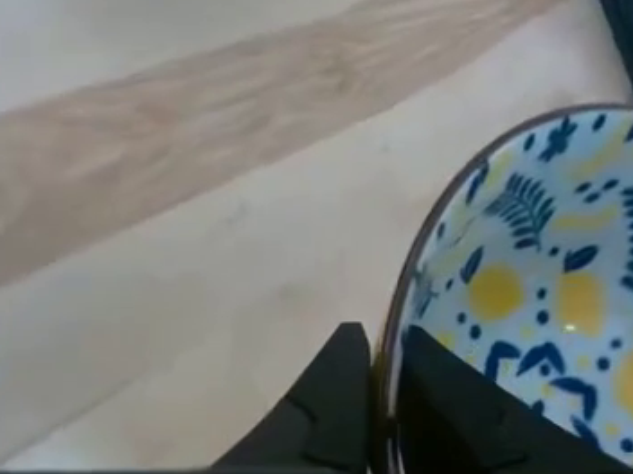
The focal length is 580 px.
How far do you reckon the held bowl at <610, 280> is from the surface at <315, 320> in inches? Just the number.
4.3
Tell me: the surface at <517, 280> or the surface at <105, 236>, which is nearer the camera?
surface at <517, 280>
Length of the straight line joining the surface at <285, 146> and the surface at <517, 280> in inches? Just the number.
4.5
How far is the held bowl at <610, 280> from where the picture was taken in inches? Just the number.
5.8
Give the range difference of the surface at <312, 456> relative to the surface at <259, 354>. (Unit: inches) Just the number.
-5.8
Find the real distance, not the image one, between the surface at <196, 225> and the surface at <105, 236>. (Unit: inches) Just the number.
1.2
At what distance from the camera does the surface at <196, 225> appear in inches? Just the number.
7.9
